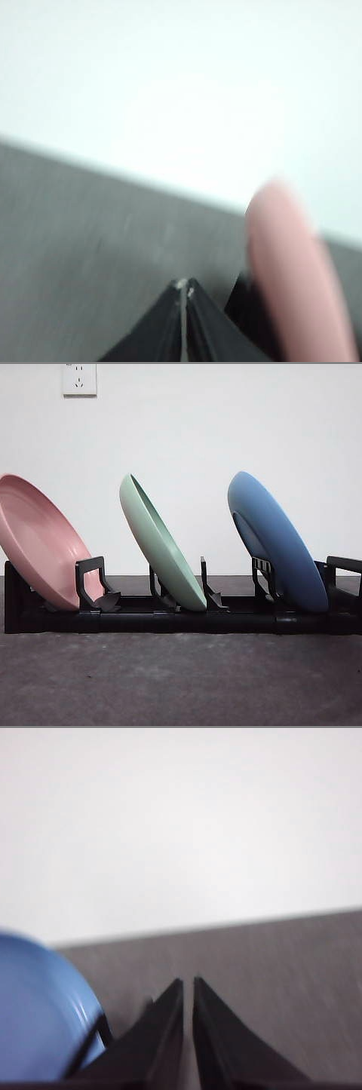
In the gripper's forward direction, the gap from the tips to the pink plate at (300, 292) measures 92 mm.
The TCP must translate sideways to align with the pink plate at (300, 292), by 70 mm right.
The up/down offset of the pink plate at (300, 292) from the tool axis, in the gripper frame, is 63 mm down.
